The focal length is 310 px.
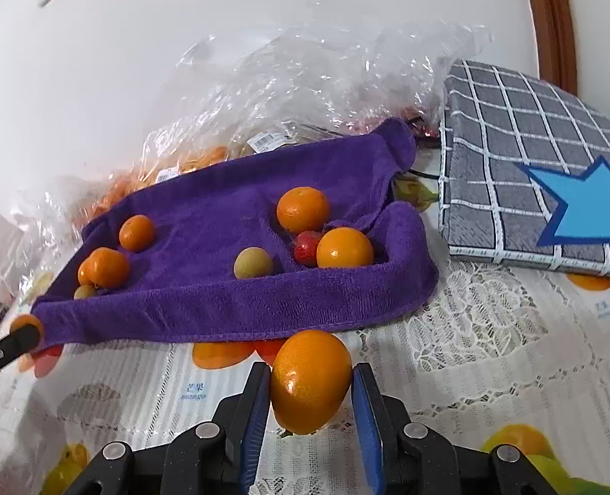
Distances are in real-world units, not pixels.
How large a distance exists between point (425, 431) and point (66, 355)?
28.9 centimetres

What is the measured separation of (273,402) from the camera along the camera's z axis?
104 millimetres

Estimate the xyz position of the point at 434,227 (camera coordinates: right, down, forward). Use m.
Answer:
(0.095, -0.017, 0.217)

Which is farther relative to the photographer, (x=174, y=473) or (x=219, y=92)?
(x=219, y=92)

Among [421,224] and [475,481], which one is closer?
[475,481]

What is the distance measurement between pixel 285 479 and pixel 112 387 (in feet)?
0.46

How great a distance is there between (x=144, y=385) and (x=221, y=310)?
7.6 centimetres

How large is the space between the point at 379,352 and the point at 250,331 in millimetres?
72

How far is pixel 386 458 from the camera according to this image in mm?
63

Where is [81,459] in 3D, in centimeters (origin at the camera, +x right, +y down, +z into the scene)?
(-14.3, 12.5, 12.4)

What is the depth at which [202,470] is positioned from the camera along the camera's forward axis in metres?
0.06

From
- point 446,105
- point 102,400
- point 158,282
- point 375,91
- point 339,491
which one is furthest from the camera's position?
point 375,91

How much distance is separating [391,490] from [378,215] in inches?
6.64

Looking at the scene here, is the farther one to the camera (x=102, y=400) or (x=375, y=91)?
(x=375, y=91)

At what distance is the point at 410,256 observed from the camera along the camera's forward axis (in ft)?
0.49

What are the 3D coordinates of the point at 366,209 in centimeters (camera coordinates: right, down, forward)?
(4.6, -2.9, 23.3)

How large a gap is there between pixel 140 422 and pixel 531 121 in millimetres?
416

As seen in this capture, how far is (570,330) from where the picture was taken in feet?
0.39

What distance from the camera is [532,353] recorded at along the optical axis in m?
0.12

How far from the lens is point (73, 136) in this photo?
0.47 meters

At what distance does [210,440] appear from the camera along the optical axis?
2.60 inches

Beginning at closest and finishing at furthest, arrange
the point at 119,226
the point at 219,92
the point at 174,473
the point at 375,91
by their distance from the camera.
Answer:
the point at 174,473, the point at 375,91, the point at 119,226, the point at 219,92

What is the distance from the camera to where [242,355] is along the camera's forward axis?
16.8 centimetres
